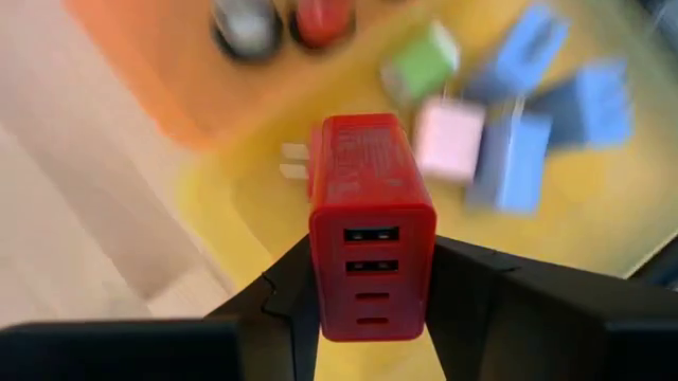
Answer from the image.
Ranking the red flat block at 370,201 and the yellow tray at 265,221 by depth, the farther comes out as the yellow tray.
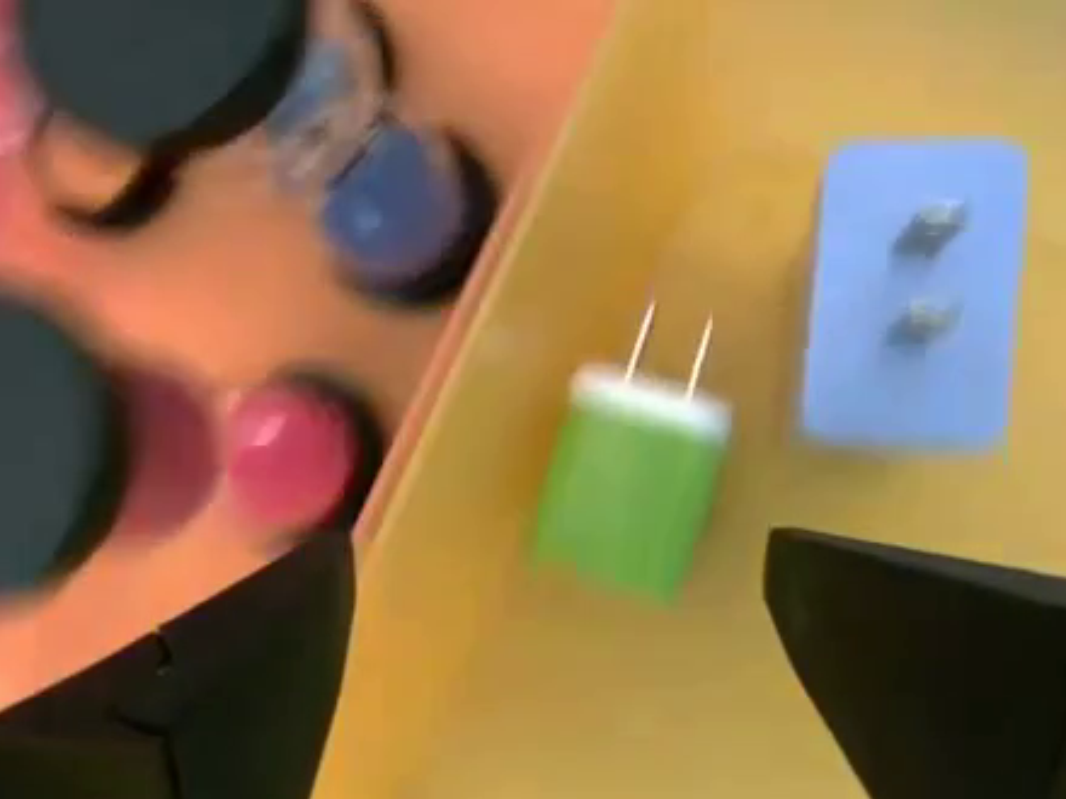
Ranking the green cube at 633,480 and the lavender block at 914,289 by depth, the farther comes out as the green cube.
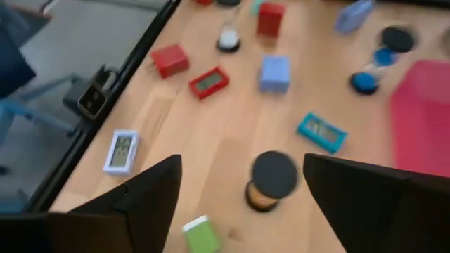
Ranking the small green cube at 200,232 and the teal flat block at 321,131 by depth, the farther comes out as the teal flat block.
